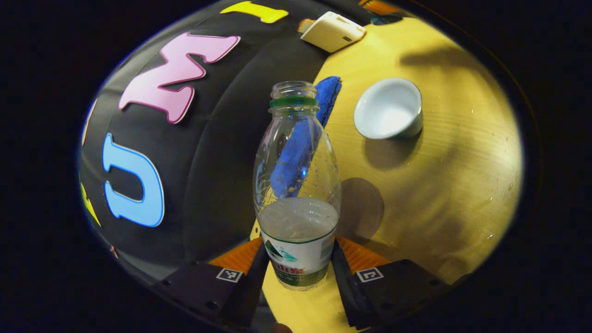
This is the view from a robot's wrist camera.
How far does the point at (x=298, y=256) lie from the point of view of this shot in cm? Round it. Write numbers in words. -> Nine centimetres.
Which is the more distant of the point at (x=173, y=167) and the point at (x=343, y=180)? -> The point at (x=173, y=167).
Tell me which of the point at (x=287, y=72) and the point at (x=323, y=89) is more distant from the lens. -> The point at (x=287, y=72).
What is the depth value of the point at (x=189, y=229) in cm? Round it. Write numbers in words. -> Thirty-seven centimetres.
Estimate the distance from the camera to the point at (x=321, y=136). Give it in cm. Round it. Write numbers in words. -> Nine centimetres.
